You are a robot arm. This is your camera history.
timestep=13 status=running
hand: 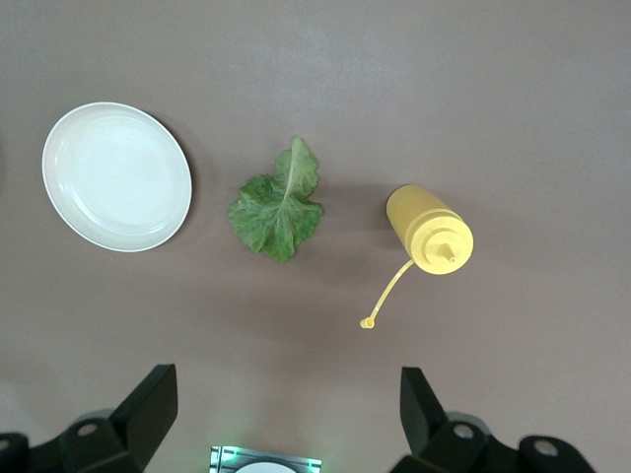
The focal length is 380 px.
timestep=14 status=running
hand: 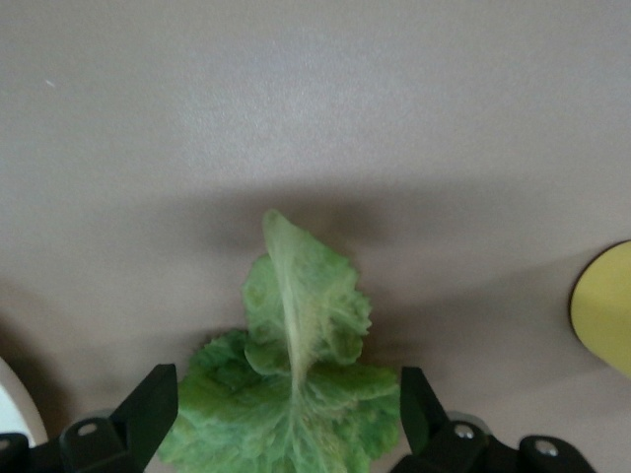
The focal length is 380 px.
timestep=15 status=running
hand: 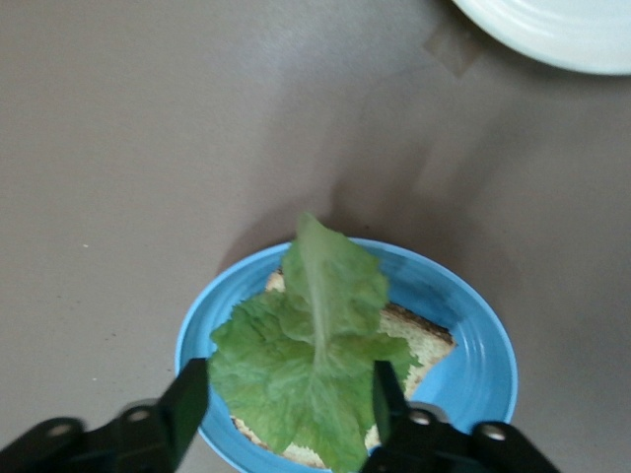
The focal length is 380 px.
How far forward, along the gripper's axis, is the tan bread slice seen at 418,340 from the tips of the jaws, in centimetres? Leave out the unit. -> 5.4
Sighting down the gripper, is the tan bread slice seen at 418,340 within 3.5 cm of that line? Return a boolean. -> false
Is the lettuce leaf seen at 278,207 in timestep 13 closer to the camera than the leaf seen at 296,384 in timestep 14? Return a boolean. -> false
